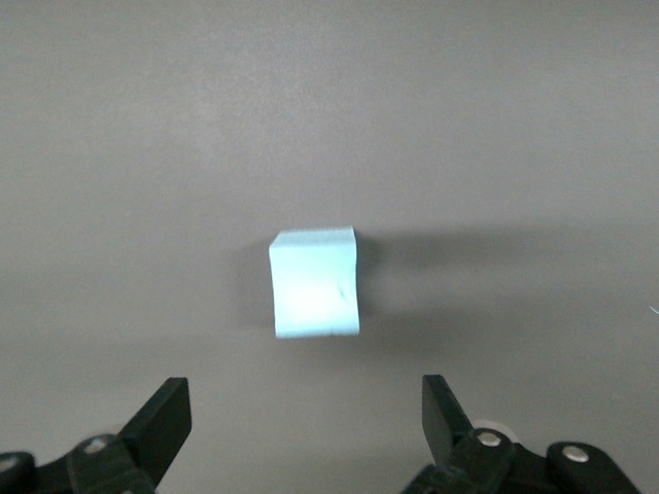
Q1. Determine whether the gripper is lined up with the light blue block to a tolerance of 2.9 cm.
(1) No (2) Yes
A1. 1

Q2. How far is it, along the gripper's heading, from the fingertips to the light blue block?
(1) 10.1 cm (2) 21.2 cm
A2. 1

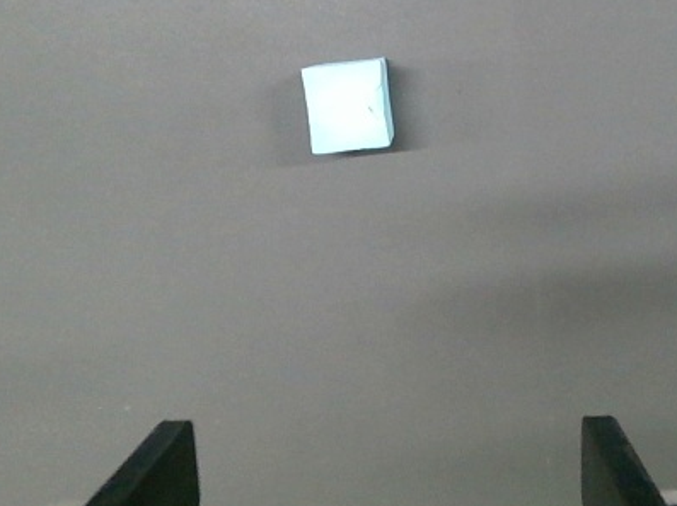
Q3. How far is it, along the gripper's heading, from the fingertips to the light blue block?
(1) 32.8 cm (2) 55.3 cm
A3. 1

